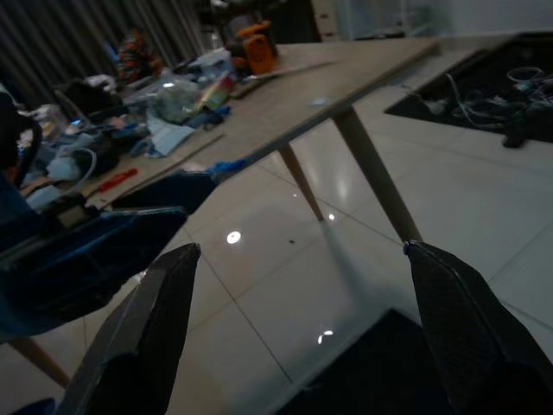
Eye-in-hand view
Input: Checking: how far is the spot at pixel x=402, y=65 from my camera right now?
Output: The spot at pixel x=402, y=65 sits about 0.553 m away.
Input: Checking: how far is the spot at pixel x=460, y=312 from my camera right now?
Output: The spot at pixel x=460, y=312 sits about 0.077 m away.
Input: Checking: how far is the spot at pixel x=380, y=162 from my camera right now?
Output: The spot at pixel x=380, y=162 sits about 0.726 m away.
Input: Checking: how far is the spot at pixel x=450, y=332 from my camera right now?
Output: The spot at pixel x=450, y=332 sits about 0.081 m away.
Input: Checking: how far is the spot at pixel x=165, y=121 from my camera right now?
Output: The spot at pixel x=165, y=121 sits about 0.711 m away.
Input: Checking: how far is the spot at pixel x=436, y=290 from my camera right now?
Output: The spot at pixel x=436, y=290 sits about 0.089 m away.
